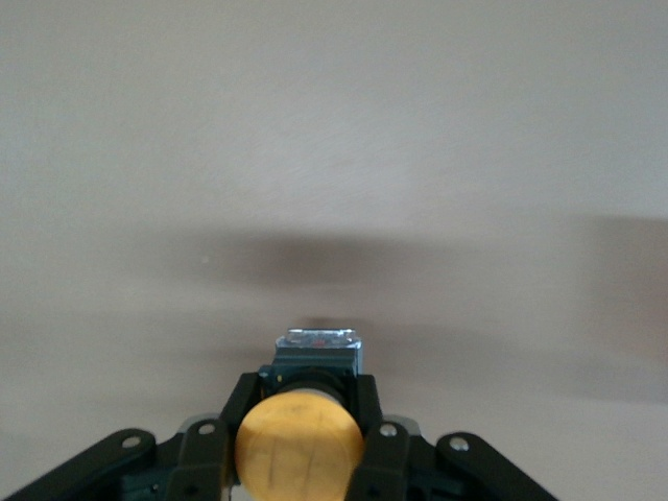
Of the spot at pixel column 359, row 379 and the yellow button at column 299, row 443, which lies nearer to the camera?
The yellow button at column 299, row 443.
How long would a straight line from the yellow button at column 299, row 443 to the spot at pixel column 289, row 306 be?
122mm.
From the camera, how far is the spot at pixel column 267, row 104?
221mm.
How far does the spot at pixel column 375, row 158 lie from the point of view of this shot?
225mm.
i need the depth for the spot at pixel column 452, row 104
222mm.
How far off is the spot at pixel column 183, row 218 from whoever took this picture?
228mm.
